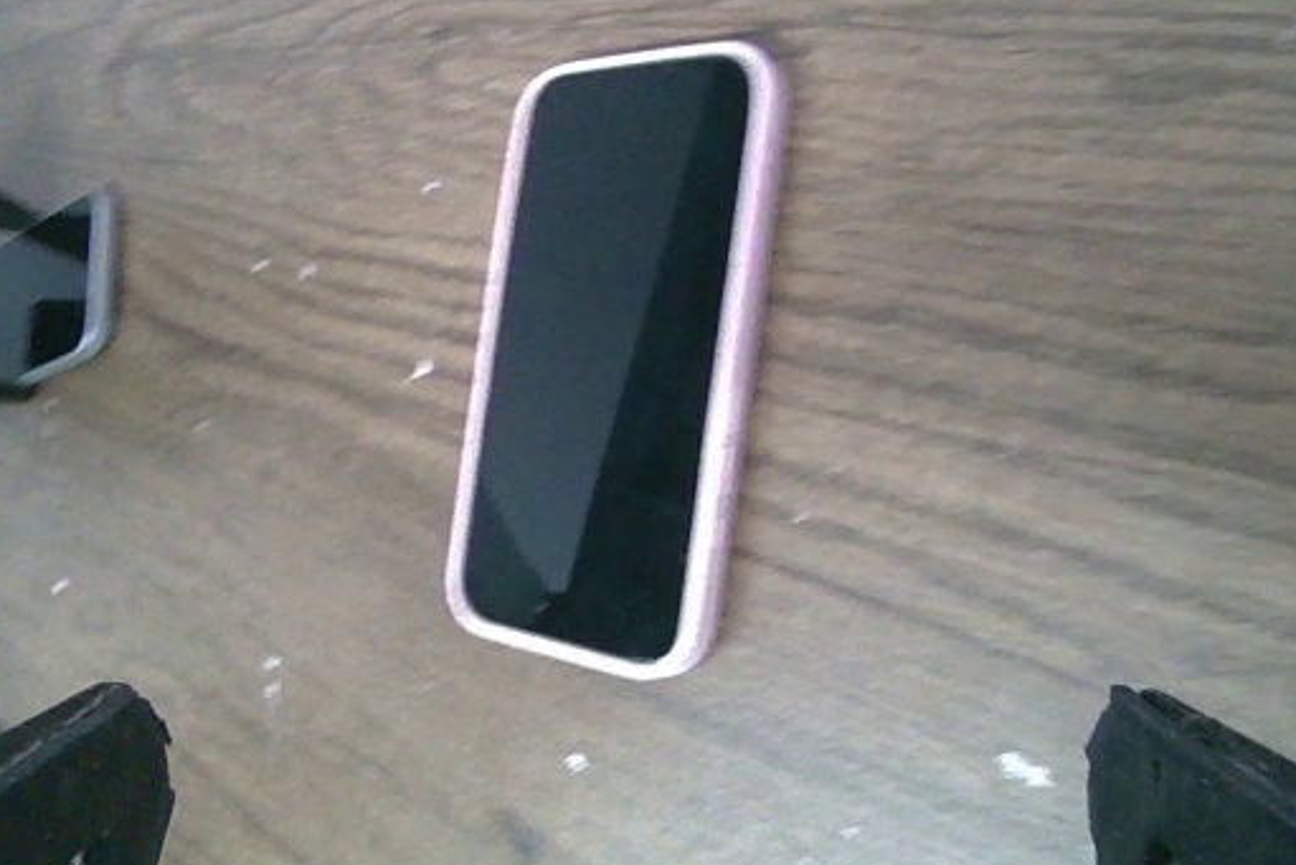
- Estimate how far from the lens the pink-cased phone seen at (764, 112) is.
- 9 in.
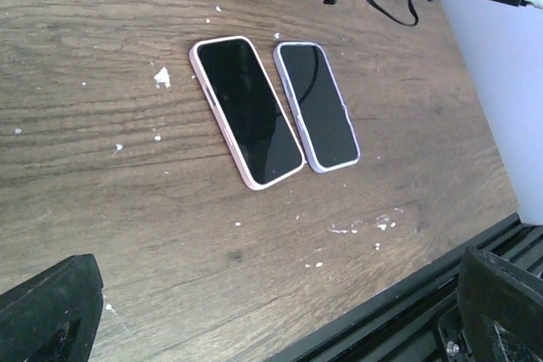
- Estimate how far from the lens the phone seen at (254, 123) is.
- 15 in.
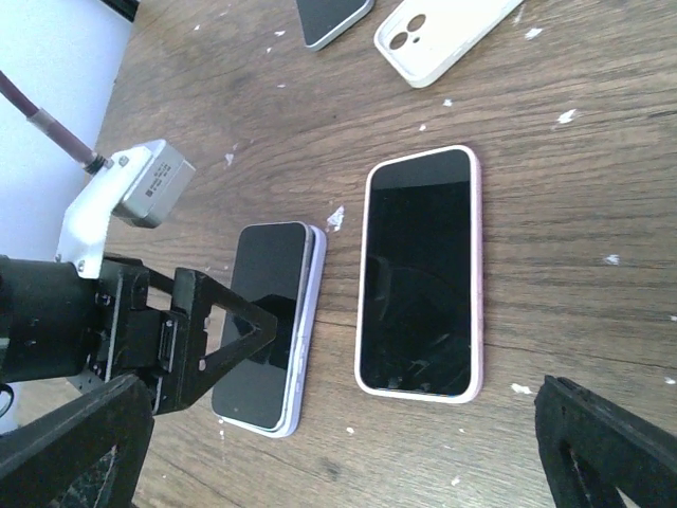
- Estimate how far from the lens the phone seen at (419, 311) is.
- 9 in.
